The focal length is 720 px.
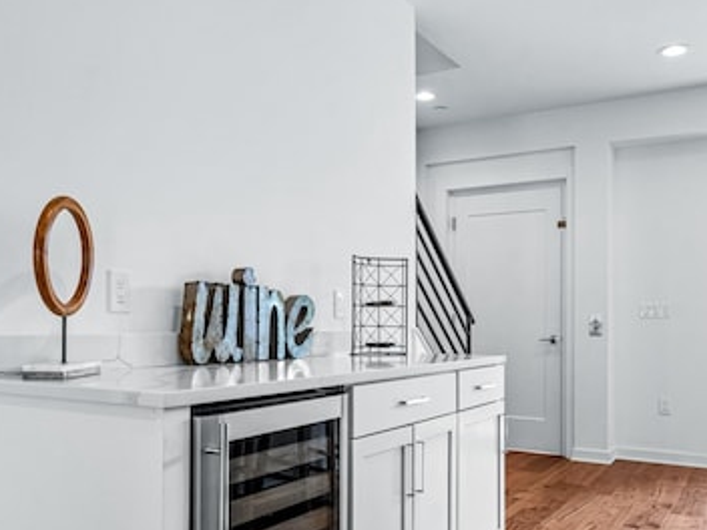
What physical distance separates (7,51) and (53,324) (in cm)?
65

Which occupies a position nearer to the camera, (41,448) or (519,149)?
(41,448)

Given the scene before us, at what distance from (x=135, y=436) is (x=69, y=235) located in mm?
718

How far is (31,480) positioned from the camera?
57.6 inches

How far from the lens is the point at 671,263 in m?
5.21

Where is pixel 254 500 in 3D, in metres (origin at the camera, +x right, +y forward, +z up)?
(-0.22, 1.54, -0.52)

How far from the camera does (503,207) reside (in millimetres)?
5716

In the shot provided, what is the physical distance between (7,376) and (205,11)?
4.37 ft

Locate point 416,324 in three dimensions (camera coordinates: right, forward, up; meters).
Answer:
(0.32, 3.71, -0.31)

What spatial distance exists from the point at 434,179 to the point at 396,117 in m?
2.55

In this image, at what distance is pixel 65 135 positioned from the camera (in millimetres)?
1833

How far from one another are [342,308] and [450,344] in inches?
72.8

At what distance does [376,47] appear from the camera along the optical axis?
10.9 ft

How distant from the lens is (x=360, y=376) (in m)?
1.94

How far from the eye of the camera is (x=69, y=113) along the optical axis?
1.85 m

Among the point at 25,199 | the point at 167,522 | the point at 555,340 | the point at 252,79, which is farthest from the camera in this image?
the point at 555,340

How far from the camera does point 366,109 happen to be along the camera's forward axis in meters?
3.23

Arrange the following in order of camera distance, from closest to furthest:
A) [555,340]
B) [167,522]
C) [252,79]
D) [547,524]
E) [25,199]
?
[167,522] < [25,199] < [252,79] < [547,524] < [555,340]

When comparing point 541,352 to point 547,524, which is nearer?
point 547,524

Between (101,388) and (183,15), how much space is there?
1340 mm

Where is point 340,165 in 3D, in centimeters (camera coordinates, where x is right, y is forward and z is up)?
(-6, 303, 40)

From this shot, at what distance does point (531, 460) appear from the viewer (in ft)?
17.0

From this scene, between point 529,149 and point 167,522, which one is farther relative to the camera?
point 529,149
